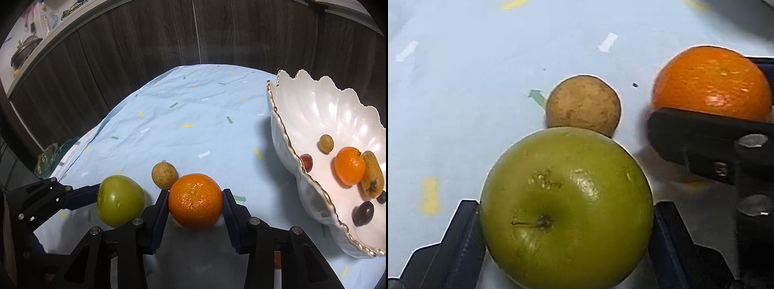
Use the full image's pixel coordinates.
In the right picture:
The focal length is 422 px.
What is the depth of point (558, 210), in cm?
9.8
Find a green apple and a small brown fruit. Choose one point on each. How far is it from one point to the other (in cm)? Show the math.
Green apple: pixel (567, 214), depth ≈ 9.7 cm
Small brown fruit: pixel (583, 105), depth ≈ 15.1 cm
Gap across the image ≈ 2.6 cm
Depth gap = 15.1 - 9.7 = 5.4 cm
Total distance = sqrt(gap across the image^2 + depth gap^2) = sqrt(2.6^2 + 5.4^2) = 6.0 cm
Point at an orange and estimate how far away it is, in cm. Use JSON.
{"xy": [711, 83], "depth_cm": 13.6}
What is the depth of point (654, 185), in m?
0.150
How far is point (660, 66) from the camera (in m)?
0.192
